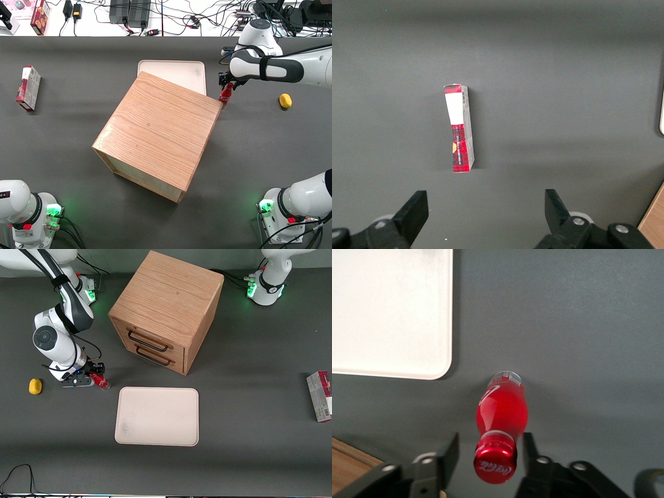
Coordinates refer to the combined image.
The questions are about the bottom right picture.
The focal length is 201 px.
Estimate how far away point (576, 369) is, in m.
0.29
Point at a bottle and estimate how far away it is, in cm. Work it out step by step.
Location: (503, 410)
Edges: (477, 425), (525, 429)
Span in pixels = √((525 − 477)² + (429 − 425)²) = 48 px
Real span ≈ 4.2 cm
Depth = focal length × real span ÷ span in pixels = 201 × 4.2 ÷ 48 = 17.6 cm
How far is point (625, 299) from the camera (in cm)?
27.3
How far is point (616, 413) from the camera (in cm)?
30.1
